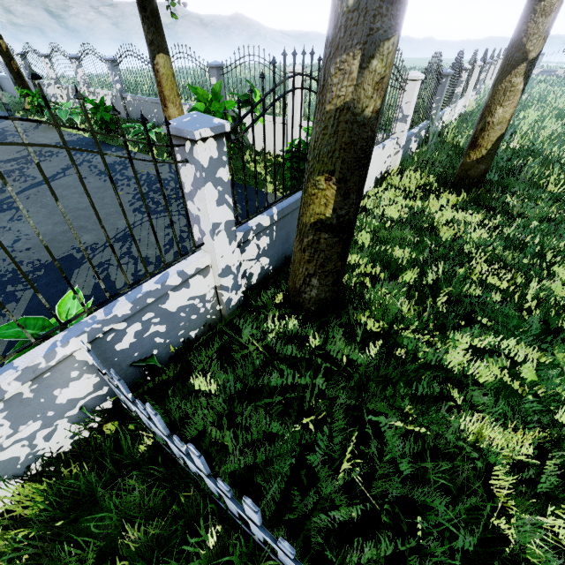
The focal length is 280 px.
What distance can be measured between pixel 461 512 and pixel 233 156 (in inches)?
402

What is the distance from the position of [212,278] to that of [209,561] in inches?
103

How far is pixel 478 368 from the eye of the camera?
3.05 meters

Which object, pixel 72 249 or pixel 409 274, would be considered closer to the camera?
pixel 409 274

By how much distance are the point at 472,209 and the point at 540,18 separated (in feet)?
10.2

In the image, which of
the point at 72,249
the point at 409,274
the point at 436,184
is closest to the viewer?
the point at 409,274

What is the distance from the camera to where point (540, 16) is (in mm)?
4609

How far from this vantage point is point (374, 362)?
124 inches

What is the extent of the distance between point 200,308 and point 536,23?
7.06 metres

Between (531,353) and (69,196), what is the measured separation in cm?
990

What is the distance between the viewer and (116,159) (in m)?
9.73

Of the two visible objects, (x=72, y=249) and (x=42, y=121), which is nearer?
(x=42, y=121)

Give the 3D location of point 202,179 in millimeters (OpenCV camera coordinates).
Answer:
(-759, -977, 2684)

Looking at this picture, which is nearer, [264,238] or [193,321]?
[193,321]

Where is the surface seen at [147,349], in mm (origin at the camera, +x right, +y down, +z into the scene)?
(-1477, 731, 3100)

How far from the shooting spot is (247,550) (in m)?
2.14

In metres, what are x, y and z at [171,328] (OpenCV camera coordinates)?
(-1.29, 0.54, 3.28)

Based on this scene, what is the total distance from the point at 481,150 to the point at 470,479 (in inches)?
250

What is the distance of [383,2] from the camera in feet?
6.57

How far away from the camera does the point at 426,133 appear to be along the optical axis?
9508 mm

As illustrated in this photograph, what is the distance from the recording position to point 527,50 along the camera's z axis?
4902 mm

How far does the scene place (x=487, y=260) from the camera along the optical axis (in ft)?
15.1

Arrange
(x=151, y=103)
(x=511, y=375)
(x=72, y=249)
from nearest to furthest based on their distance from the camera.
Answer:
(x=511, y=375)
(x=72, y=249)
(x=151, y=103)
